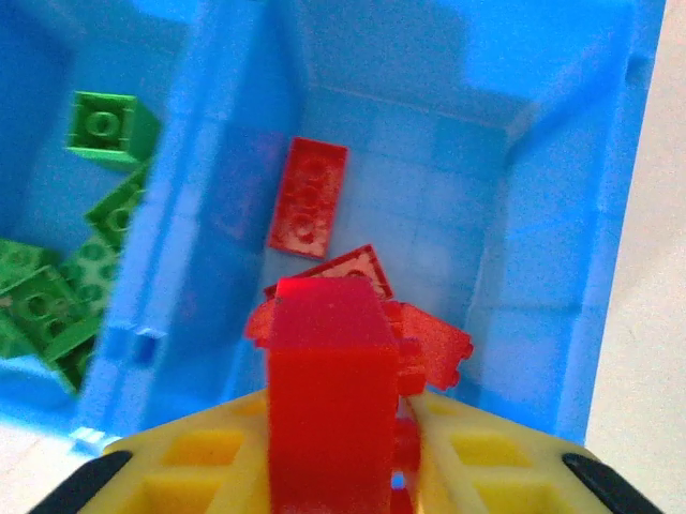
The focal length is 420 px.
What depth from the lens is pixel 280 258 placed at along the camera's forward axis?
0.803 ft

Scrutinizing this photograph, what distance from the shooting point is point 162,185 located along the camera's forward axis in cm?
14.5

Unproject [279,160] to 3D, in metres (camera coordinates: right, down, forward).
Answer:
(-0.033, -0.052, 0.225)

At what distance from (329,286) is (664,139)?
28.1 centimetres

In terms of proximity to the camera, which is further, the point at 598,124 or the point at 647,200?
the point at 647,200

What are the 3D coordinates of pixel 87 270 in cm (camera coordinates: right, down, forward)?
(-14.1, 0.7, 23.2)

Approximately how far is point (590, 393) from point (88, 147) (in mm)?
255

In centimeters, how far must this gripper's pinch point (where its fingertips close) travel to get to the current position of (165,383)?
8.5

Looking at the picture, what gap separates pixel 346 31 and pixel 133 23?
0.416 feet

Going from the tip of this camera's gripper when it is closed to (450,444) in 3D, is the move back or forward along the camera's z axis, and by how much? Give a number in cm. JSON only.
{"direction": "back", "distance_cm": 2.7}

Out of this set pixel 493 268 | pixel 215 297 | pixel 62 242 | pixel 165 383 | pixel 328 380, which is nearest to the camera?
pixel 328 380

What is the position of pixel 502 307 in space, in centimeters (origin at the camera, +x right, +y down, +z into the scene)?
(7.9, 2.5, 20.5)

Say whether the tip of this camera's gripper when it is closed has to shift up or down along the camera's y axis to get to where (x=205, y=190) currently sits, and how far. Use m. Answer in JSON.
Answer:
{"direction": "up", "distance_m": 0.057}

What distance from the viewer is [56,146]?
10.16 inches

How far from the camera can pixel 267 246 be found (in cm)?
24.0

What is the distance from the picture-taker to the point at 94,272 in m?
0.232

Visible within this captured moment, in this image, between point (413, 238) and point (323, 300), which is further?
point (413, 238)

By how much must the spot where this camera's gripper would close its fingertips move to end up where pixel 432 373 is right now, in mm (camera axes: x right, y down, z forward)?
(45, 25, 120)

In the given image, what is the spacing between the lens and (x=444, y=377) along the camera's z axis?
8.41 inches

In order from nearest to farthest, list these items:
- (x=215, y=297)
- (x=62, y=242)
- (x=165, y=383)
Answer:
(x=165, y=383)
(x=215, y=297)
(x=62, y=242)

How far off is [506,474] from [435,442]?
12 millimetres

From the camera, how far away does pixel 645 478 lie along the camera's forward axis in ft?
0.785

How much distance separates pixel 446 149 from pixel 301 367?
218 millimetres

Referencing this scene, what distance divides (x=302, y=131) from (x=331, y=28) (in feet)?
0.214

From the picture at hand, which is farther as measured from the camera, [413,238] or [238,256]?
[413,238]

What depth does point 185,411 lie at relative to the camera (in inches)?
6.88

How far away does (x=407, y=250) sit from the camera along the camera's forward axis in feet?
0.817
